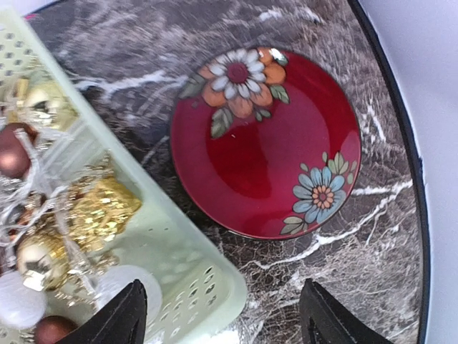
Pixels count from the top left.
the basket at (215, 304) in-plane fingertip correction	left: 0.2 in and down: 0.8 in
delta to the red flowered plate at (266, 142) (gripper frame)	right: 1.4 in, up: 1.0 in and forward: 4.8 in
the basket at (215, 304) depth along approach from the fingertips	0.4 in
